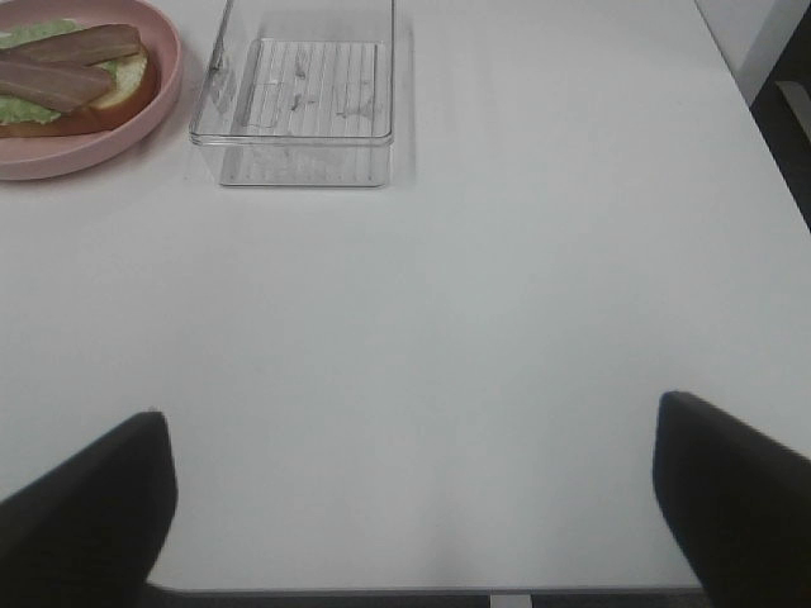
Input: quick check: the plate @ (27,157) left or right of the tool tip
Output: Easy: left.
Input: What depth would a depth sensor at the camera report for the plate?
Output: 45.3cm from the camera.
